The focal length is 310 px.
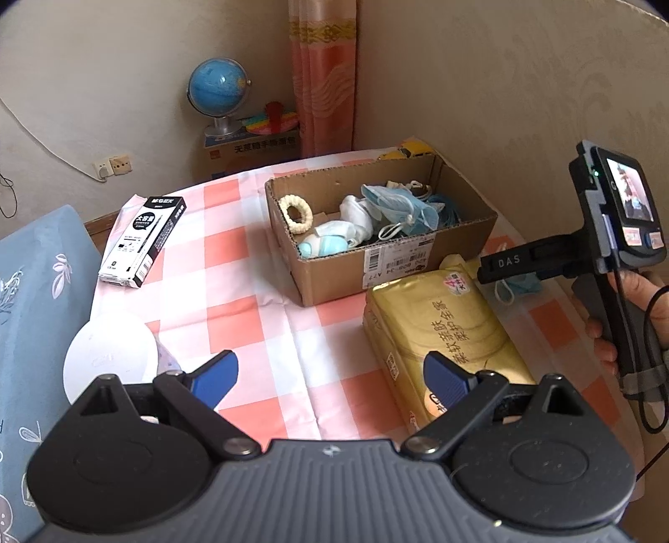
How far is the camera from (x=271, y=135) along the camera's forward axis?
97.0cm

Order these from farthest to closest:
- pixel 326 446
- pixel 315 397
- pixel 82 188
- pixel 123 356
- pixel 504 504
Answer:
pixel 82 188, pixel 315 397, pixel 123 356, pixel 326 446, pixel 504 504

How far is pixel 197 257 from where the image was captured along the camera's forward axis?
1.198ft

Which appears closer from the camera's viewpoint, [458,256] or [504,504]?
[504,504]

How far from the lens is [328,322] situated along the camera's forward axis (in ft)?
1.003

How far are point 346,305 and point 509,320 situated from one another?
0.182 m

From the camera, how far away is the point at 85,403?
65 mm

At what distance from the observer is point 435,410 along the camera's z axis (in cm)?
19.1

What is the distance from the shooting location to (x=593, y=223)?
0.138 meters

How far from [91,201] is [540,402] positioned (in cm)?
161.5

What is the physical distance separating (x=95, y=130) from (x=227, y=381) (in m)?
1.352

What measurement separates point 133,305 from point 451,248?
373mm

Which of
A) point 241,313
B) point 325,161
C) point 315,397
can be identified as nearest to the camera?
point 315,397

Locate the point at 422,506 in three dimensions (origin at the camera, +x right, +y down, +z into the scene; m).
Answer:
(0.016, 0.039, 0.042)

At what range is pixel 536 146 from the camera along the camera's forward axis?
317 millimetres

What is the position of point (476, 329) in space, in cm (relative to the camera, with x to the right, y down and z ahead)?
(11.6, 3.9, 22.9)

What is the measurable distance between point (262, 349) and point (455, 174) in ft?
1.019

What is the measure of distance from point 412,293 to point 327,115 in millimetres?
745

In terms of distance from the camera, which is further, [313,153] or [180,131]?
[180,131]

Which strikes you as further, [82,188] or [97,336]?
[82,188]

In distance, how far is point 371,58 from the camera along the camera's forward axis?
0.653 metres

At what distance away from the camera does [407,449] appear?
59 mm

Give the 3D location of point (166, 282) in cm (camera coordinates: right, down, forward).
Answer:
(-20.0, 0.2, 34.0)
